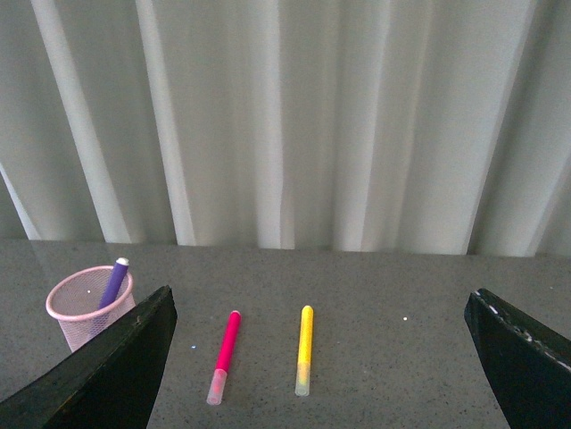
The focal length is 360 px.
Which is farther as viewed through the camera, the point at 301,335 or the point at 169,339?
the point at 301,335

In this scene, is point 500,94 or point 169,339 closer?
point 169,339

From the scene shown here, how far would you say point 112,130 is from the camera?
0.57m

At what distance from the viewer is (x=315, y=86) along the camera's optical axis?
1.805 ft

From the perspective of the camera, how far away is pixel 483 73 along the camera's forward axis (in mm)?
489

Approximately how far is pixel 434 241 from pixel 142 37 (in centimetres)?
57.2

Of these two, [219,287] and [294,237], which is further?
[294,237]

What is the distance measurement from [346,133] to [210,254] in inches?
12.36

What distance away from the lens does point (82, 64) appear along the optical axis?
0.50m

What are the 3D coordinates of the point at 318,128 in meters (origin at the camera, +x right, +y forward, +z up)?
(0.054, 0.583, 0.148)

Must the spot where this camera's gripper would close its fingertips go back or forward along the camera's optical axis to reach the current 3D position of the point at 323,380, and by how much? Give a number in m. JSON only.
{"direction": "forward", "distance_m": 0.306}

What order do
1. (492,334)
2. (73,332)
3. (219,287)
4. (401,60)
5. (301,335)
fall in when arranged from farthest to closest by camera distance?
(219,287) > (401,60) > (301,335) > (73,332) > (492,334)

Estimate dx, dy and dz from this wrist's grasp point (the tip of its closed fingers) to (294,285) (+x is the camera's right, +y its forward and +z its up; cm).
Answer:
(0.6, 45.8, -8.2)

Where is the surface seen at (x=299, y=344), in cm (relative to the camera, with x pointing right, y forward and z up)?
(1.7, 45.2, -16.0)

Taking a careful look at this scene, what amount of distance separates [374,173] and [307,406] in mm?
352

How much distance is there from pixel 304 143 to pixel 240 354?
339 mm

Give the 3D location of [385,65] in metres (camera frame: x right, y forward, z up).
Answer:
(0.138, 0.489, 0.212)

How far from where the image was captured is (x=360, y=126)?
0.55m

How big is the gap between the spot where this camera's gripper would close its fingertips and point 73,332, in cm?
36.2

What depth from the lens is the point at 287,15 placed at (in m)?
0.47

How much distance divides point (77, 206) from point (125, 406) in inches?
28.09

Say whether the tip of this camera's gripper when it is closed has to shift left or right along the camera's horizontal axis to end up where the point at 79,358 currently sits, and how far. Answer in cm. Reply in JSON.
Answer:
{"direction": "left", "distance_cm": 4.9}

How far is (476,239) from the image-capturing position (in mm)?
661

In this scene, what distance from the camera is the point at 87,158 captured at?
57.0 cm

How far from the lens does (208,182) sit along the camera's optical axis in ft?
2.04

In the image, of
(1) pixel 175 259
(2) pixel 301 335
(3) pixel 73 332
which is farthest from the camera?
(1) pixel 175 259

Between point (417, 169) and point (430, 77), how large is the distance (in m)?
0.14
